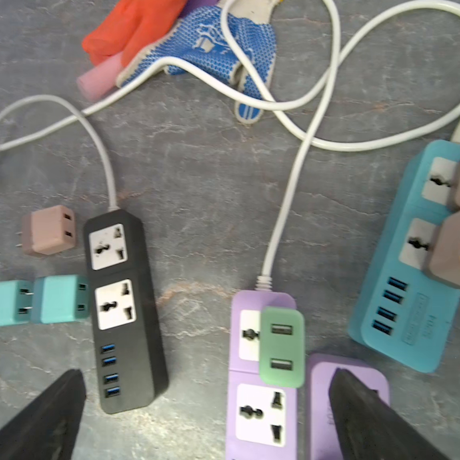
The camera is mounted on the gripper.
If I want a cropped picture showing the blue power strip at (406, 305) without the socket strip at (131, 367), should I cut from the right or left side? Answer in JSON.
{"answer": "left"}
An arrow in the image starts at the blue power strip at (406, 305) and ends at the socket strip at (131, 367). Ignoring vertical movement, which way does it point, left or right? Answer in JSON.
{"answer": "left"}
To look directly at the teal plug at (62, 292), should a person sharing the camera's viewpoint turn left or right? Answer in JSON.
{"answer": "left"}
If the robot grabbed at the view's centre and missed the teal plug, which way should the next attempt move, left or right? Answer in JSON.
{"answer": "left"}
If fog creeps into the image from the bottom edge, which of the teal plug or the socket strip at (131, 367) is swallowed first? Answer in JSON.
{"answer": "the socket strip"}
